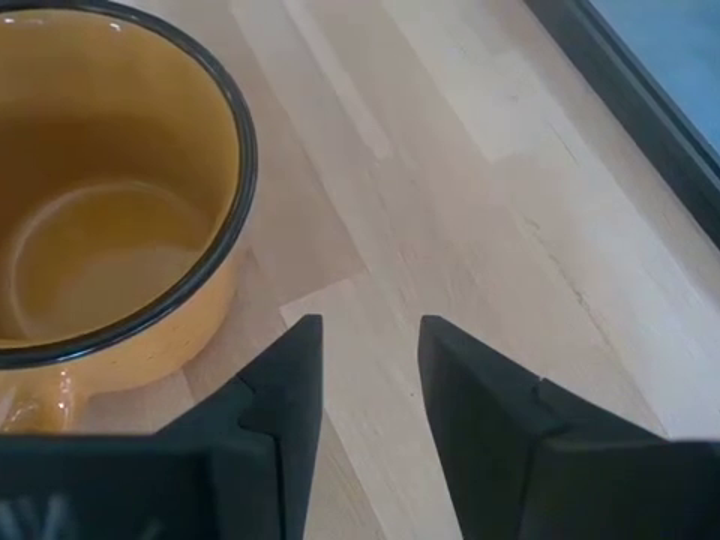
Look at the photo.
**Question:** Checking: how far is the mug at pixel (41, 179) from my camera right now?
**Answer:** 184 millimeters

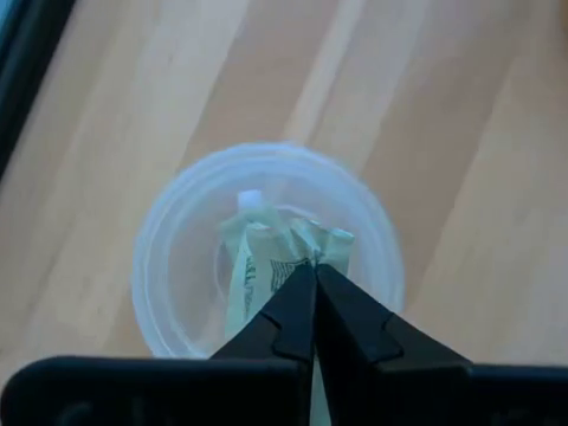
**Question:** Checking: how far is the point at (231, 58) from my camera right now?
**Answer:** 206 millimeters

